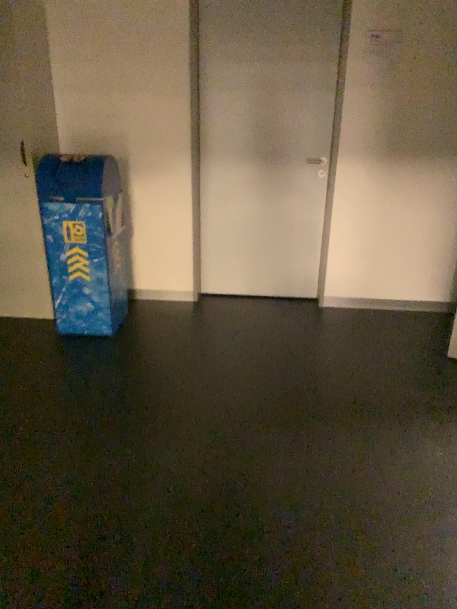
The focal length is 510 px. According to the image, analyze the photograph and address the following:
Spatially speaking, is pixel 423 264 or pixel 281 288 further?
pixel 281 288

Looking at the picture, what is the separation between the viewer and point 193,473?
81.9 inches

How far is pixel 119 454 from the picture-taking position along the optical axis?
2.18 meters

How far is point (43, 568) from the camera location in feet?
5.40

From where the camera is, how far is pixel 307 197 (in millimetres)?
3580

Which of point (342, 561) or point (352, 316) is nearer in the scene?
point (342, 561)

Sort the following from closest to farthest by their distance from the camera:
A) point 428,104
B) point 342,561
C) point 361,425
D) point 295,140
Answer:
point 342,561
point 361,425
point 428,104
point 295,140

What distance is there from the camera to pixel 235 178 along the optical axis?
141 inches

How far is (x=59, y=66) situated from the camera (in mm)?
3219

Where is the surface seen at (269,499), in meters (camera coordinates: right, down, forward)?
(0.16, 0.77, 1.95)

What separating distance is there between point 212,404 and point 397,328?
1504 millimetres

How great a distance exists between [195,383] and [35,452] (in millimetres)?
883

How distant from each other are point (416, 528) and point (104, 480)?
1192mm

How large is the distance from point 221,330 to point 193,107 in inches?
59.4

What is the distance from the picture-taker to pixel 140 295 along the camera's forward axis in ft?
12.6

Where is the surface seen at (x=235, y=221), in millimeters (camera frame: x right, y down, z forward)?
(59, -556, 3697)

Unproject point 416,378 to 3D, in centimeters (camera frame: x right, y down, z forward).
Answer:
(105, 45, 283)

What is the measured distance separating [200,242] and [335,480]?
2.17m

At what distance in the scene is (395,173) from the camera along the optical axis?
335 cm

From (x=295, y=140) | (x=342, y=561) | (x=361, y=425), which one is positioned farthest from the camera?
(x=295, y=140)

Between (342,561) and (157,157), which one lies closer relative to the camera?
(342,561)

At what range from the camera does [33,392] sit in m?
2.62

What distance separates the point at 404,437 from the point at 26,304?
8.25 ft
